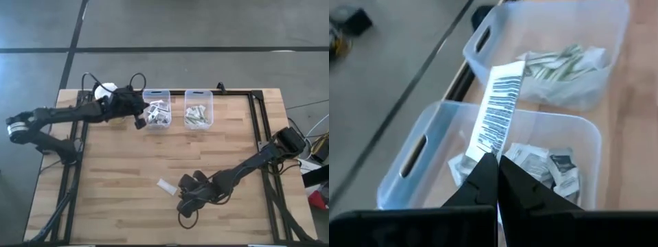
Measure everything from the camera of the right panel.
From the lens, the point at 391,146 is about 5 ft away.
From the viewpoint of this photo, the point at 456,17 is 7 ft away.
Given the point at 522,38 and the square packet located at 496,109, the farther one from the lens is the point at 522,38.
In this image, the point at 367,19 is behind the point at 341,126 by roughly 3 ft.
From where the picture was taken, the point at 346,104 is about 6 ft away.
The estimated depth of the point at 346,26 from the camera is 8 ft.
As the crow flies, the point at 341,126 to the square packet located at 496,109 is 6 ft.
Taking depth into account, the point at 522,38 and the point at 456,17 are 7 ft apart.
